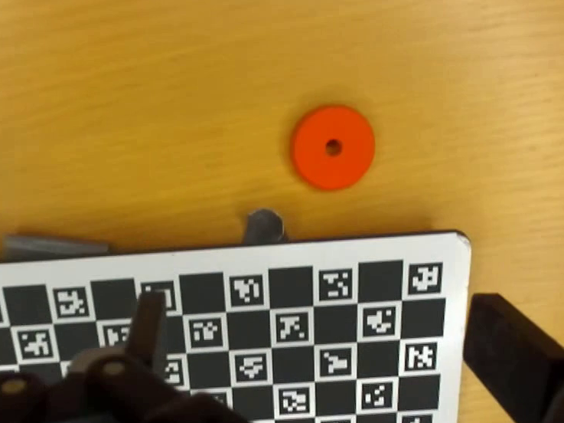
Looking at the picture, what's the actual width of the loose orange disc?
Maybe 3.6 cm.
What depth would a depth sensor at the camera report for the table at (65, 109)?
25.3 cm from the camera.
